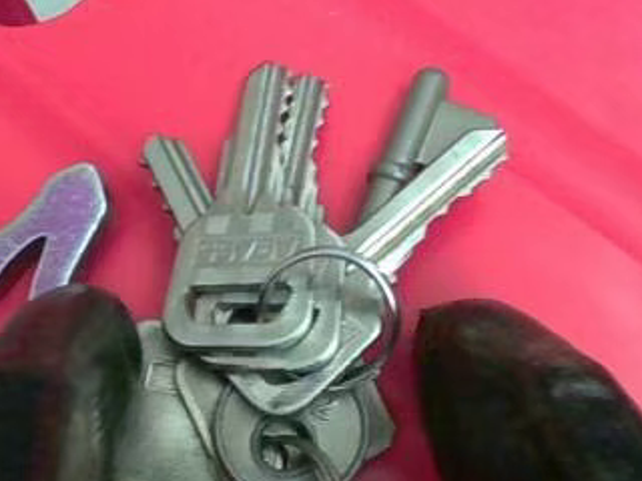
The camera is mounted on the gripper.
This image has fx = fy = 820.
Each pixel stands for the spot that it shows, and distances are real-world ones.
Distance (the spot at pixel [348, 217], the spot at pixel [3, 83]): 56mm
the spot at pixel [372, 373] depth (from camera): 99mm
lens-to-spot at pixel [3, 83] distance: 120mm
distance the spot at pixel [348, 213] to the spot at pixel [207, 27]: 36mm
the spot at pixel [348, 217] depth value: 114mm
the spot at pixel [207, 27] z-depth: 121mm
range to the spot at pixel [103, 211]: 108mm
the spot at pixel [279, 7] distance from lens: 122mm
